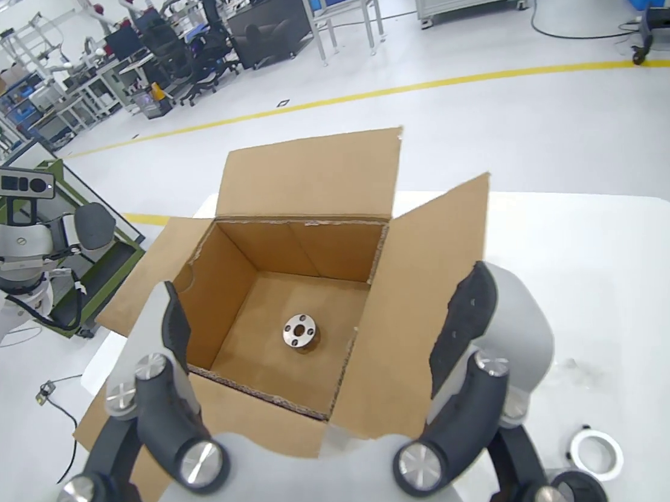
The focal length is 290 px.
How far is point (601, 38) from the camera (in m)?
1.66
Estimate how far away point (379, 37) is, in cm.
299.3
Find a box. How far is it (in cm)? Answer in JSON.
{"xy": [283, 251], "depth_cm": 50.2}
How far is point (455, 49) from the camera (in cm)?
223.2
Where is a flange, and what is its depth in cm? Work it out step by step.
Pixel: (299, 330)
Opposite edges: (287, 345), (313, 319)
Size in the image = √((313 - 287)² + (345 - 319)²) = 37 px
Actual size ≈ 5.6 cm
Depth = focal length · actual size / size in the image = 290 · 5.6 / 37 = 43.9 cm
